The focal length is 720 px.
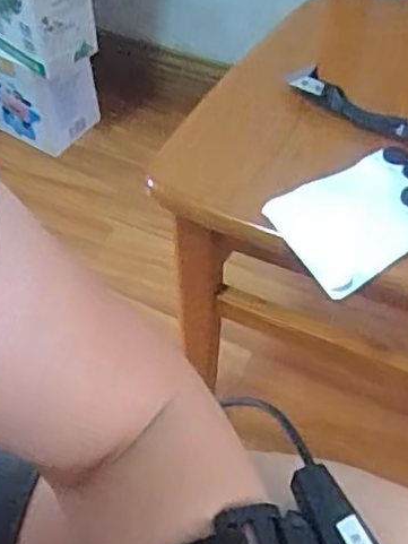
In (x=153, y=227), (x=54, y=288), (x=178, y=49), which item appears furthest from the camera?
(x=178, y=49)

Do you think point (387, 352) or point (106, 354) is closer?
point (106, 354)

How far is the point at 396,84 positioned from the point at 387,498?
0.546m

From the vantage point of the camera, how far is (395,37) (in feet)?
2.533

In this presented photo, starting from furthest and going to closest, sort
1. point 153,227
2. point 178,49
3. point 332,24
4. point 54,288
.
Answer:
point 178,49, point 153,227, point 332,24, point 54,288

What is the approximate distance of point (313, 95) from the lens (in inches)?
26.55

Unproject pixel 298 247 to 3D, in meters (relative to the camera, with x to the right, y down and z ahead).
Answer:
(0.075, -0.020, 0.581)

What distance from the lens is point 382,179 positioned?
1.998 feet

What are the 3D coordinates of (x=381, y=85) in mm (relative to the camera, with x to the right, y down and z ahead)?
(202, -213, 825)

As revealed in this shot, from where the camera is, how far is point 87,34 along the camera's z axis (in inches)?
45.78

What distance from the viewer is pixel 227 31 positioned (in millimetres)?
1280

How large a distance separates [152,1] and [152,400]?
1.107m

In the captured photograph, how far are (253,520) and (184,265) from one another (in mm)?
433

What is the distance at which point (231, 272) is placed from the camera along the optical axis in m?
0.717

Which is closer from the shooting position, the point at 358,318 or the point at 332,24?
the point at 358,318

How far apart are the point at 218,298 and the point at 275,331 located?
2.60 inches

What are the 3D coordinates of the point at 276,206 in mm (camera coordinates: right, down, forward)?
(59, -54, 591)

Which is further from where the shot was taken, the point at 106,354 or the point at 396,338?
the point at 396,338

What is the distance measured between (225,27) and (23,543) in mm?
1073

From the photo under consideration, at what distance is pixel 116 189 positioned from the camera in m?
1.269

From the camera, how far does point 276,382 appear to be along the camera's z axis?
3.274 ft

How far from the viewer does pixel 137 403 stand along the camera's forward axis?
0.333m

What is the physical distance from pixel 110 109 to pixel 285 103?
89.9 cm
